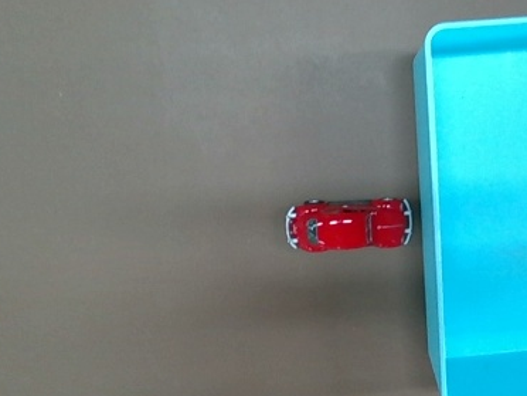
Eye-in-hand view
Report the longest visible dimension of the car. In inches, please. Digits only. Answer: 4.5
